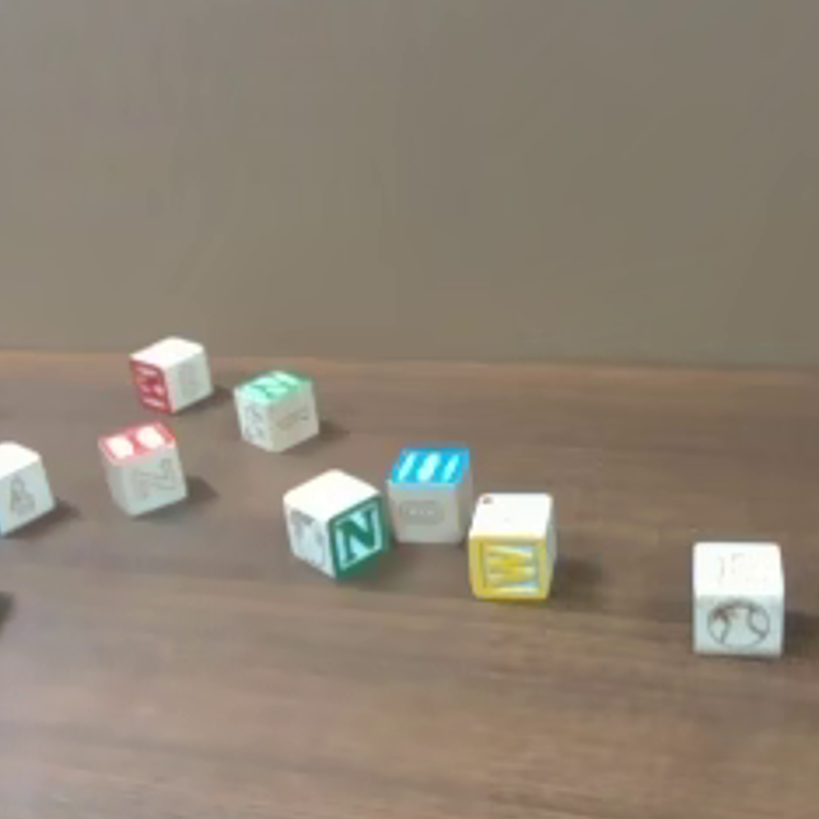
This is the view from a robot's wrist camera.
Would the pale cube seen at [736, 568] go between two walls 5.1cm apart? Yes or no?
yes
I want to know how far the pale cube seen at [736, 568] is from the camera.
39.8cm
